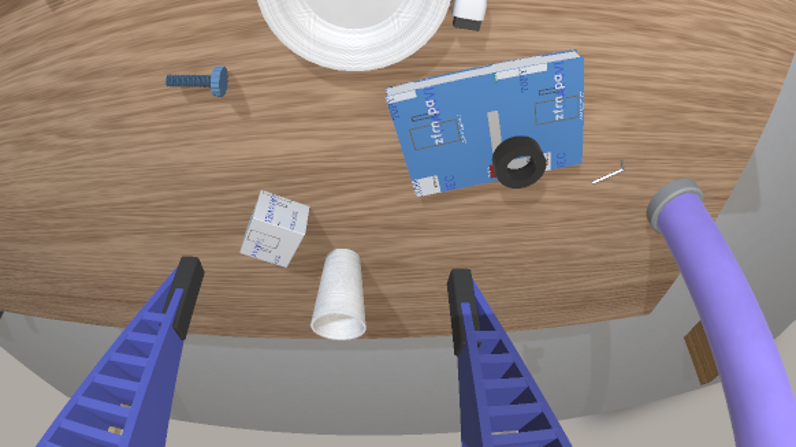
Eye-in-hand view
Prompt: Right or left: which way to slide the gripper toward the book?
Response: right

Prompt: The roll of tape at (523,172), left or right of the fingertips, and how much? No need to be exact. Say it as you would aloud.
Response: right by seventeen centimetres

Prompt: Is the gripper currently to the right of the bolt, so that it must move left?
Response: yes

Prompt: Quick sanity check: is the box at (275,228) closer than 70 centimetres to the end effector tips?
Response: yes

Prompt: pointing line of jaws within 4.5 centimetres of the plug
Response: no

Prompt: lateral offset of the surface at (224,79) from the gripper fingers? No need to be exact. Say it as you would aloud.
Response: left by twelve centimetres

